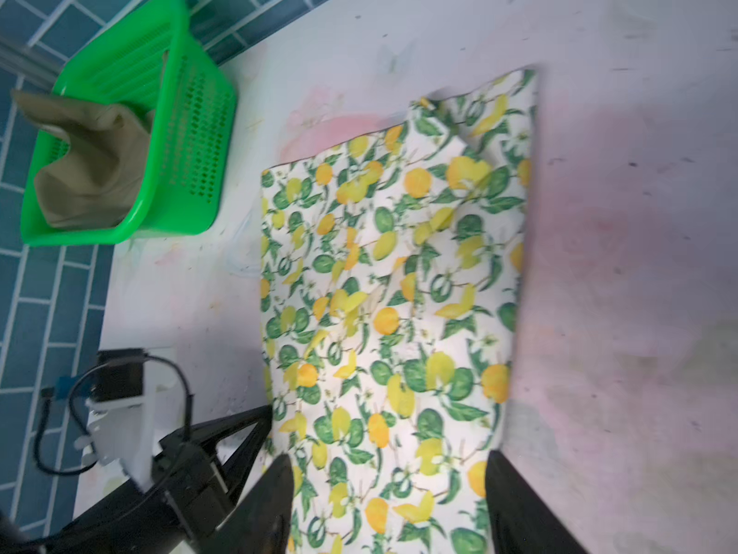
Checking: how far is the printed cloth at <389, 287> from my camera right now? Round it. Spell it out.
eleven inches
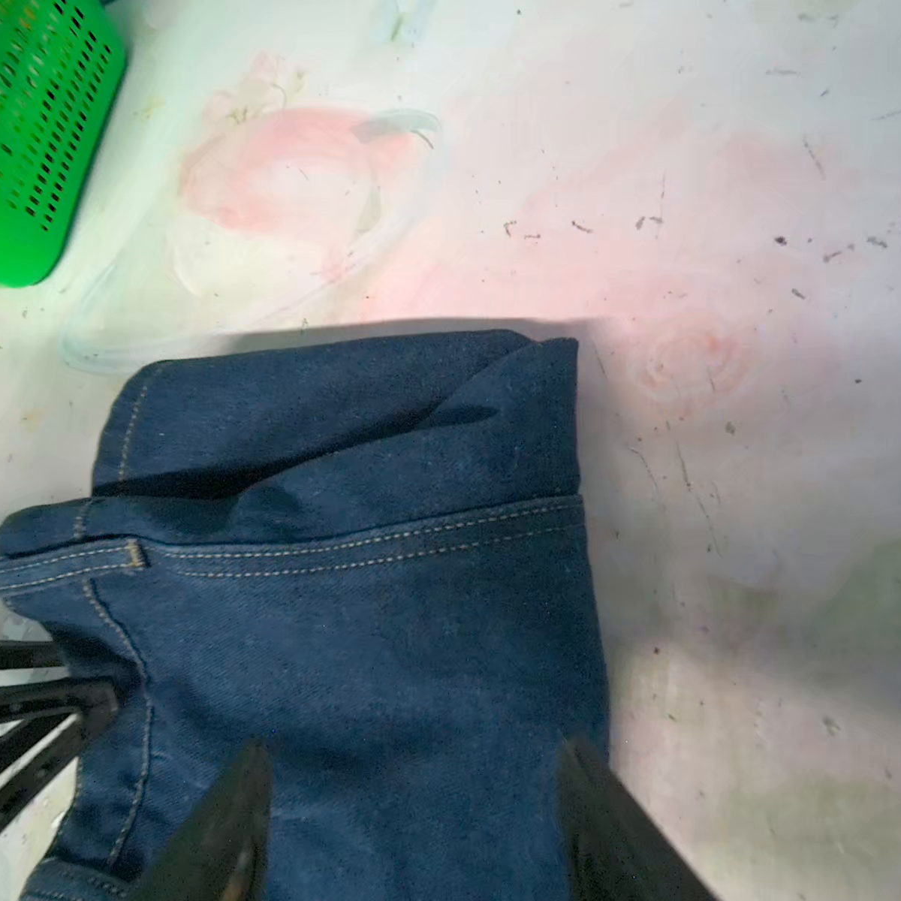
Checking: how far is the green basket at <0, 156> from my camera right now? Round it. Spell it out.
twelve inches
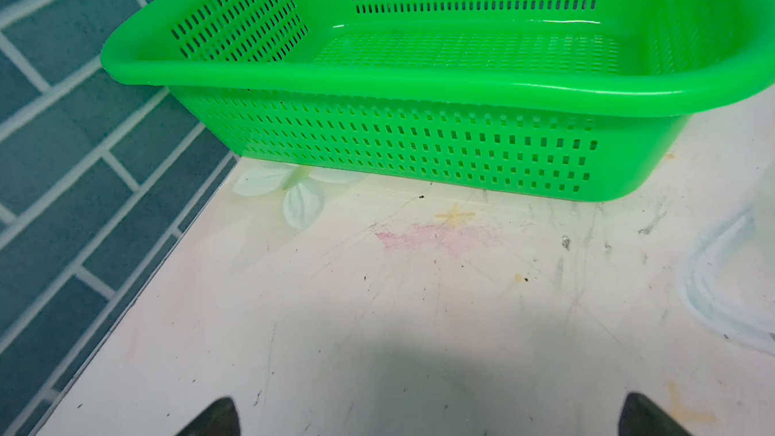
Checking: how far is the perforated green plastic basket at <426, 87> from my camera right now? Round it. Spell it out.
six inches
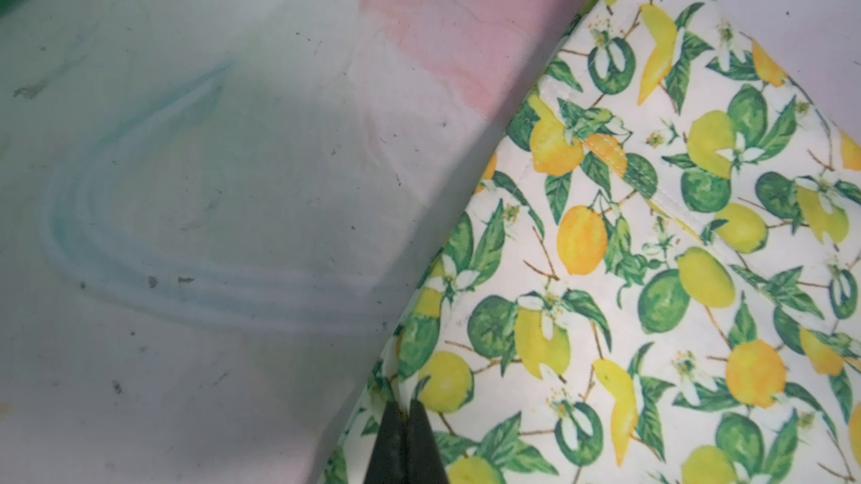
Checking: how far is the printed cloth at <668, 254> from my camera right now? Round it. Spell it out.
five inches
